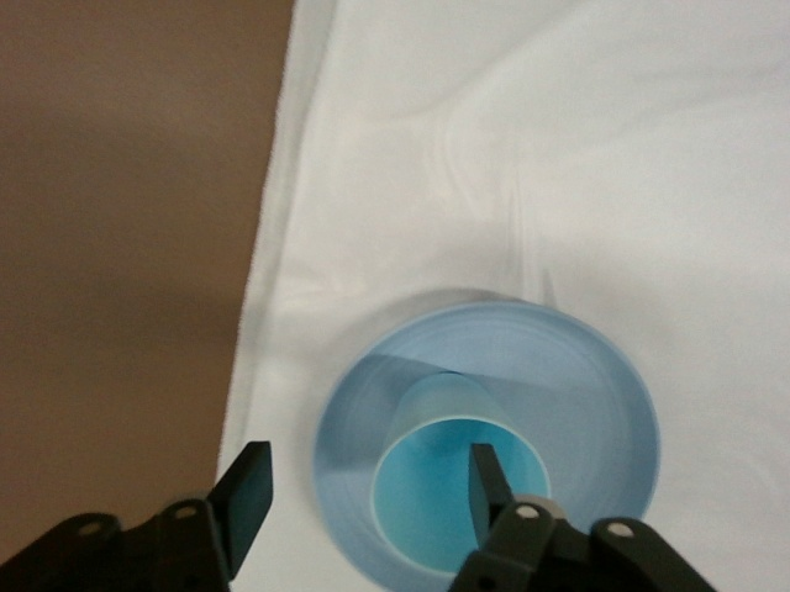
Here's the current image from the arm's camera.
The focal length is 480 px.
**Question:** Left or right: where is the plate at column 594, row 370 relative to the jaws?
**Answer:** right

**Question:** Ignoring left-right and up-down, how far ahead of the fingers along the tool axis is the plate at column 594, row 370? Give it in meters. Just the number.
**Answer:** 0.112

